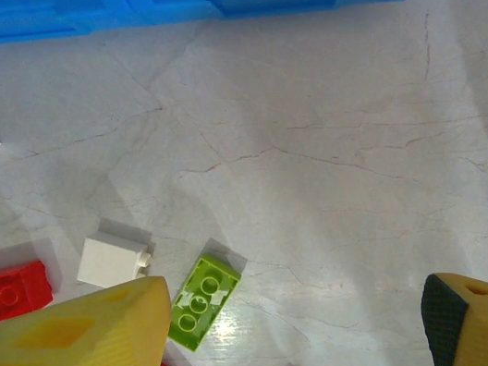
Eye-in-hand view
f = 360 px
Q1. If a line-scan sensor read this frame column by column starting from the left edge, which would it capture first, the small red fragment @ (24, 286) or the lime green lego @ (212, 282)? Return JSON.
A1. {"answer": "the small red fragment"}

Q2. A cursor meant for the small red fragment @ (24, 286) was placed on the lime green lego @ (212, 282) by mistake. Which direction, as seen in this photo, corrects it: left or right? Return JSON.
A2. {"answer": "left"}

